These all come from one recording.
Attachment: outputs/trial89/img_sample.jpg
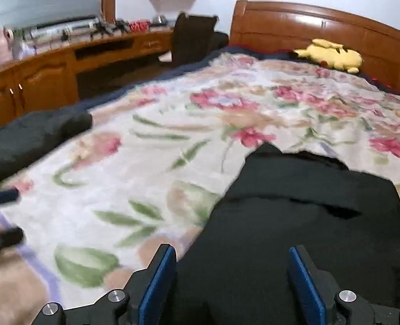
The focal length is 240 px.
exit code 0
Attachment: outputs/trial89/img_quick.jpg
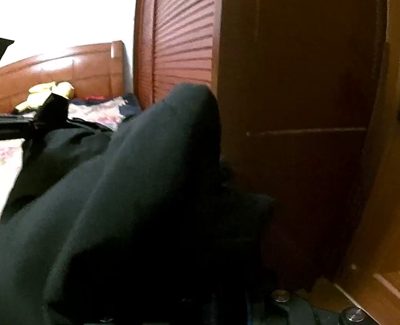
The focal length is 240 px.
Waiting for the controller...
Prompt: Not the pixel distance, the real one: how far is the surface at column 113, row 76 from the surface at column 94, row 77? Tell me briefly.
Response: Around 16.0cm, point to point.

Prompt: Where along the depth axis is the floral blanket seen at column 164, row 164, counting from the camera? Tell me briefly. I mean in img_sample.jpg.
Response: Close to 38.4cm.

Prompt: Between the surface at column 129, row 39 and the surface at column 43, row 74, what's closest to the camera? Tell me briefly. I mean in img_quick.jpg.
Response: The surface at column 43, row 74, by the look of it.

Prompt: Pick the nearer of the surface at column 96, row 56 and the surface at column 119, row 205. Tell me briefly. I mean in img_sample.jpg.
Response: the surface at column 119, row 205

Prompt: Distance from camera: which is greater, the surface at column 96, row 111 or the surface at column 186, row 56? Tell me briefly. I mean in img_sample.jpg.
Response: The surface at column 186, row 56 is the farther one.

